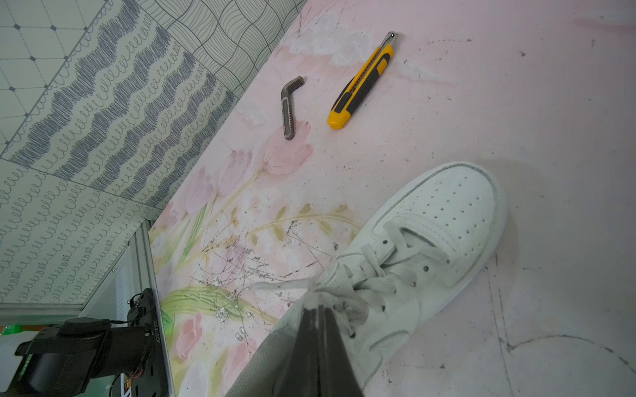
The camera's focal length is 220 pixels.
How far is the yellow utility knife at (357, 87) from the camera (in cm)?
30.6
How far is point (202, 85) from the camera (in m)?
0.53
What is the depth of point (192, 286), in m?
0.40
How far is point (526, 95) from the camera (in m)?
0.22
